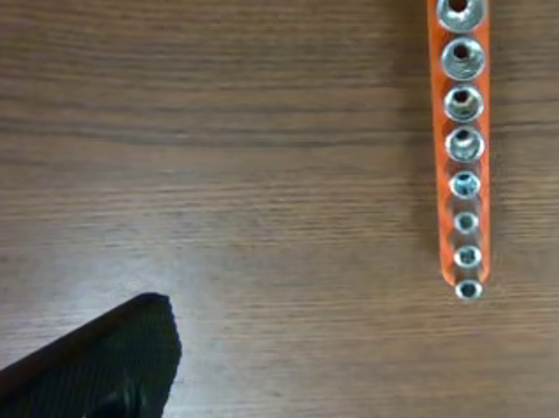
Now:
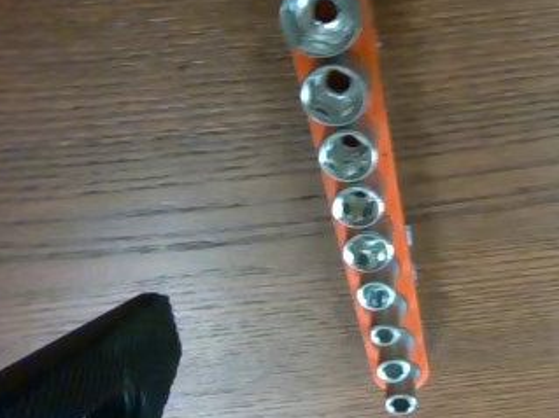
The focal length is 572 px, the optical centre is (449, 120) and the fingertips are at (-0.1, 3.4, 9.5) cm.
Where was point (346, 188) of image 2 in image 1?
[455, 86]
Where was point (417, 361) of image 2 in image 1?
[484, 255]
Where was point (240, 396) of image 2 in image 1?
[319, 290]
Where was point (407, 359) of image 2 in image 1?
[479, 248]
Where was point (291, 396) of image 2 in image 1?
[363, 293]
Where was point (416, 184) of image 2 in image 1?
[497, 105]
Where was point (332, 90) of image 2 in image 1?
[455, 6]
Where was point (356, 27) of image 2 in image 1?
out of view
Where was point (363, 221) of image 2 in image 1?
[464, 116]
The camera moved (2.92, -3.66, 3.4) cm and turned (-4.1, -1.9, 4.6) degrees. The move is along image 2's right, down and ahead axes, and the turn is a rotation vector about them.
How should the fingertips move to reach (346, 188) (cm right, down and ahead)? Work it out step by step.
Same point in image 1: (455, 86)
Lens distortion: small
Without the rotation = (455, 86) rotated by (4.1, 1.9, -4.6) degrees = (470, 44)
Shift in y = 44 - 188 = -144 px
Pixels from centre = 44 - 120 = -76 px
Depth = (focal length · move down - pixels from centre · move ahead) / shift = (572 · (-3.66) - (-76) · 3.4) / (-144) = (-2093.52 - (-258.4)) / (-144) = -1835.12 / (-144) = 12.7 cm
Right of the camera = (x - centre x) · depth / focal length = (346 - 449) · 12.7 / 572 = -2.3 cm
Down from the camera = (y - centre y) · depth / focal length = (188 - 120) · 12.7 / 572 = 1.5 cm
From the fingertips = (right, down, depth) - fingertips = (-2.3, 1.5, 12.7) - (-0.1, 3.4, 9.5) = (-2.2, -1.9, 3.2) cm
Between the fingers? no
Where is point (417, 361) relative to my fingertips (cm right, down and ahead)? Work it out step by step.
Same point in image 1: (484, 255)
Lens distortion: small
Without the rotation = (484, 255) rotated by (4.1, 1.9, -4.6) degrees = (511, 209)
Shift in y = 209 - 361 = -152 px
Pixels from centre = 209 - 120 = 89 px
Depth = (focal length · move down - pixels from centre · move ahead) / shift = (572 · (-3.66) - 89 · 3.4) / (-152) = (-2093.52 - 302.6) / (-152) = -2396.12 / (-152) = 15.8 cm
Right of the camera = (x - centre x) · depth / focal length = (417 - 449) · 15.8 / 572 = -0.9 cm
Down from the camera = (y - centre y) · depth / focal length = (361 - 120) · 15.8 / 572 = 6.7 cm
From the fingertips = (right, down, depth) - fingertips = (-0.9, 6.7, 15.8) - (-0.1, 3.4, 9.5) = (-0.8, 3.3, 6.3) cm
Between the fingers? no
